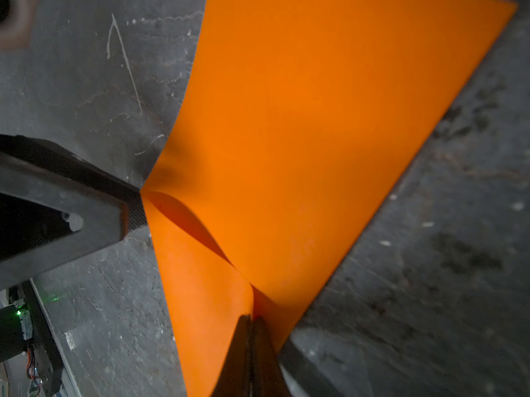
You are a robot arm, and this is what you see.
is the gripper left of the pale forked scratch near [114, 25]?
a: Yes
b: No
b
Advancing 200mm: do the gripper fingertips pass the pale forked scratch?
a: Yes
b: No
a
Which vertical direction in the image takes the gripper toward the pale forked scratch, down or up?
a: up
b: down
a
